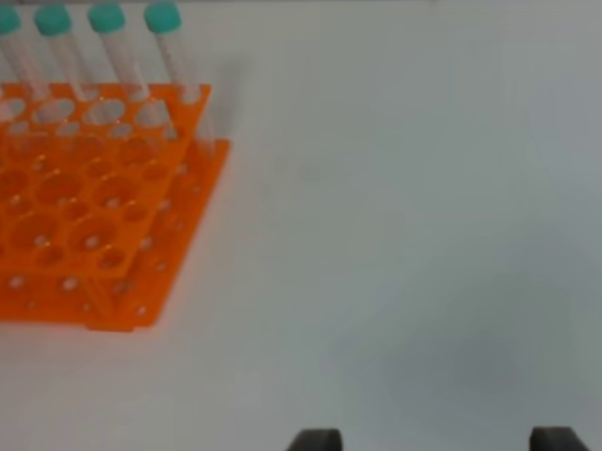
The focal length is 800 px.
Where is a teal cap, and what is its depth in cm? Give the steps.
Location: (162, 18)
Endpoints: (159, 1), (165, 33)
Span in pixels = √((165 - 159)² + (33 - 1)²) = 33 px
True span ≈ 2.0 cm
Depth = focal length × true span / span in pixels = 800 × 2.0 / 33 = 48.5 cm
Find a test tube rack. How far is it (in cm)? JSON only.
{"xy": [91, 209], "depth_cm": 45.3}
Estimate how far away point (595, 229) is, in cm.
48.0
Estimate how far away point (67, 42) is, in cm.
50.4
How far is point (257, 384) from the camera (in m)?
0.427
